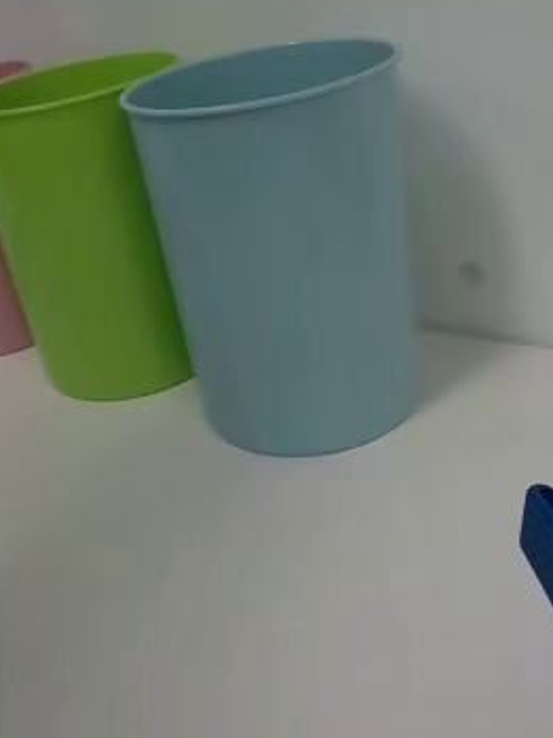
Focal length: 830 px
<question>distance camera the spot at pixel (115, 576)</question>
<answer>0.455 m</answer>
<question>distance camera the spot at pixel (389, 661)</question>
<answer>0.387 m</answer>
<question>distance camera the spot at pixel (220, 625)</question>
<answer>0.417 m</answer>
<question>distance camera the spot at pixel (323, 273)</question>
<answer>0.455 m</answer>
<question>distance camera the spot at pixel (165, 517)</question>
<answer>0.491 m</answer>
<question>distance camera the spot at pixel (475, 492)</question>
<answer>0.471 m</answer>
